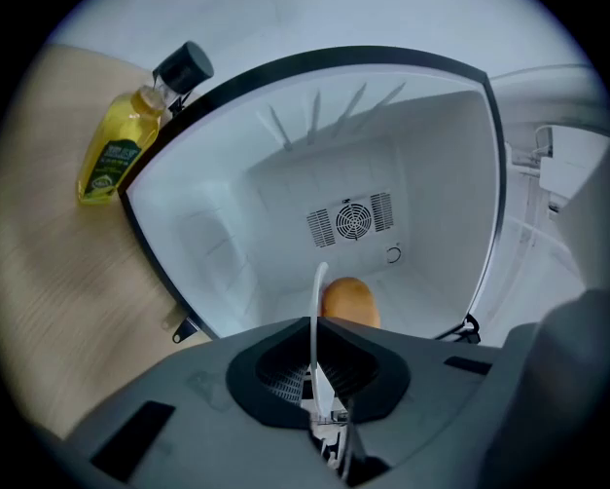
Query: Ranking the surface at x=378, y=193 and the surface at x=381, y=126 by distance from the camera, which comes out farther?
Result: The surface at x=378, y=193
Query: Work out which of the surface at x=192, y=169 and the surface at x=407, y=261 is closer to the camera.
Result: The surface at x=192, y=169
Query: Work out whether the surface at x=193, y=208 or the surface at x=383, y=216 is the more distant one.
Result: The surface at x=383, y=216
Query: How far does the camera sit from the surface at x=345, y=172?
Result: 26.5 cm
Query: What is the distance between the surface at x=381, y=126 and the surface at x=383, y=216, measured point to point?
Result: 18.2 cm
